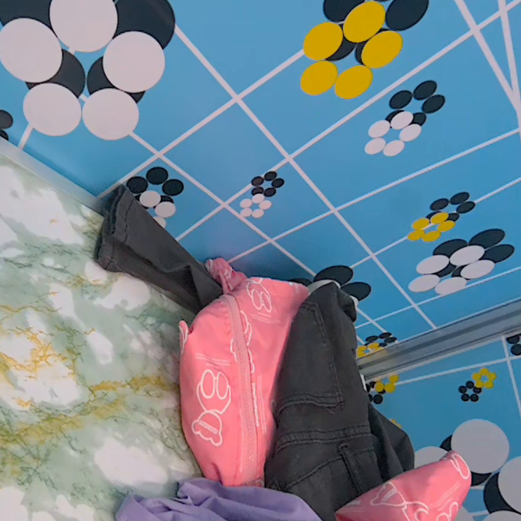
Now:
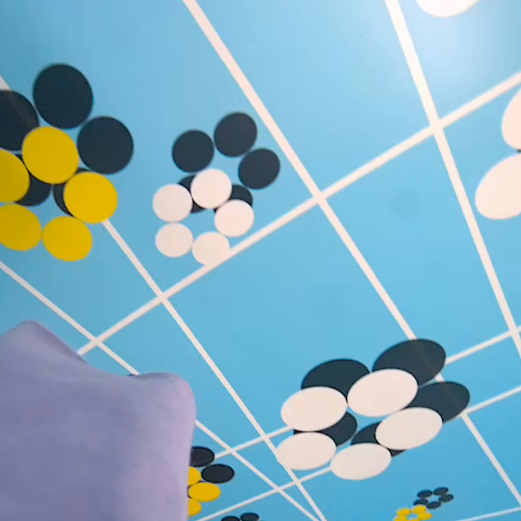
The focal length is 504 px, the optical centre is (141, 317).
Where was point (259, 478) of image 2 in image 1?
[457, 11]
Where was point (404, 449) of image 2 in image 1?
out of view
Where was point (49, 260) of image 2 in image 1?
out of view
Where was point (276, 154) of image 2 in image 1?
out of view
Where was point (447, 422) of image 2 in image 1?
out of view
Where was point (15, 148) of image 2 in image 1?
out of view
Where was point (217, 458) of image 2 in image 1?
out of view
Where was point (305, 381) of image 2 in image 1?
out of view
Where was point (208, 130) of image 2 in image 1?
out of view
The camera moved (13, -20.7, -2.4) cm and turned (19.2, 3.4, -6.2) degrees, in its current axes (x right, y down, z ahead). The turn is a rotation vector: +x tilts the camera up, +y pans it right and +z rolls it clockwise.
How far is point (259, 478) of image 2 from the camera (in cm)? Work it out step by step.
Same point in image 1: (457, 11)
Lens distortion: small, but non-square pixels can throw off triangulation
Estimated depth ≈ 50.2 cm
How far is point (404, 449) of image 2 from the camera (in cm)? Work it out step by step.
Same point in image 1: out of view, so can't triangulate
Estimated depth ≈ 46.4 cm
